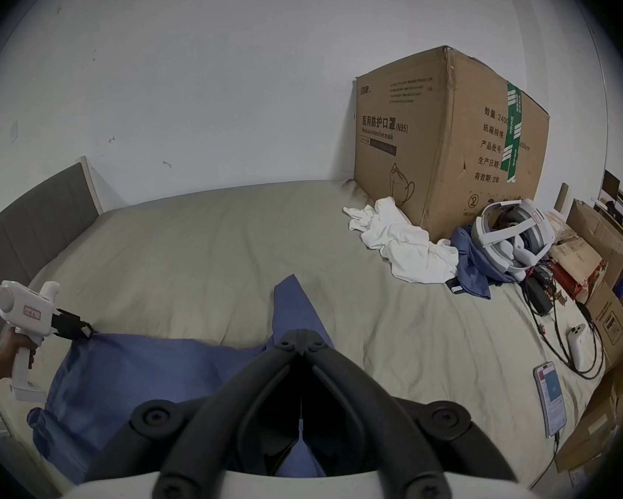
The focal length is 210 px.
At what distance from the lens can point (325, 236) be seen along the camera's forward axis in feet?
1.775

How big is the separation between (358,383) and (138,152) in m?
1.245

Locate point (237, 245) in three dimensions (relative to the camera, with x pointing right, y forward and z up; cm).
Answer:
(-18.6, 50.8, 0.9)

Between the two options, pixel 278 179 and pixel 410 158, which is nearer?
pixel 410 158

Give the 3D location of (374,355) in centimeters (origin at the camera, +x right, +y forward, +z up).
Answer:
(9.4, 27.7, -15.6)

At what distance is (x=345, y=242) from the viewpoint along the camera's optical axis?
52.0cm

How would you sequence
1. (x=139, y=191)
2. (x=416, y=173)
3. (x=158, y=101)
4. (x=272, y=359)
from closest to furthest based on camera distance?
1. (x=272, y=359)
2. (x=416, y=173)
3. (x=158, y=101)
4. (x=139, y=191)

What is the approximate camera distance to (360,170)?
2.900 ft

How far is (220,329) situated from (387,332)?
0.272m

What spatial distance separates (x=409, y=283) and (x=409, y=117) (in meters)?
0.421

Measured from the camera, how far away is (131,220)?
2.239 ft

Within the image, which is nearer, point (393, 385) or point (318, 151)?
point (393, 385)

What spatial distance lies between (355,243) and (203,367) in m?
0.420

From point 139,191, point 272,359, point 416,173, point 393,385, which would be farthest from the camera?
point 139,191

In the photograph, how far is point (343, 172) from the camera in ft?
3.231

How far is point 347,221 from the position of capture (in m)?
0.614

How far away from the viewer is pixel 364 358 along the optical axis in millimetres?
274

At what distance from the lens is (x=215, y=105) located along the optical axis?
2.339ft

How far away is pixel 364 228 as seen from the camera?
561 mm

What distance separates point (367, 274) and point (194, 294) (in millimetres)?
353

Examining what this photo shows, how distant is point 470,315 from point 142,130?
139.0 cm

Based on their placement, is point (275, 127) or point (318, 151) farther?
point (318, 151)

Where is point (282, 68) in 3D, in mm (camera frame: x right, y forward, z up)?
(-115, 666, 768)
